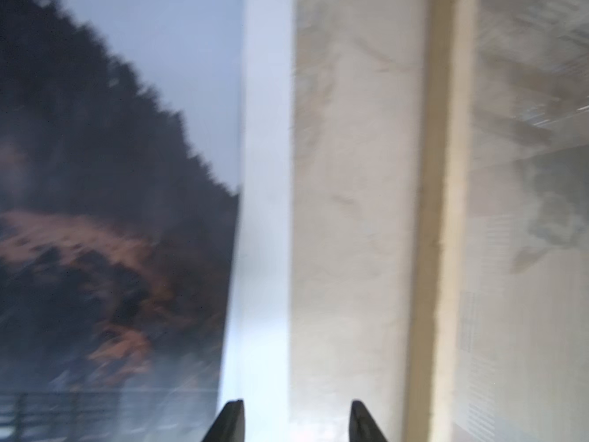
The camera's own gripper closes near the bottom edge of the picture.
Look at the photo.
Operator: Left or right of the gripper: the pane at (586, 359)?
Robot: right
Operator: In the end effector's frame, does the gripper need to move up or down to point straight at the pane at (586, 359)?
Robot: down
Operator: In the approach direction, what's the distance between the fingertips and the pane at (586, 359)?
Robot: 9.5 centimetres
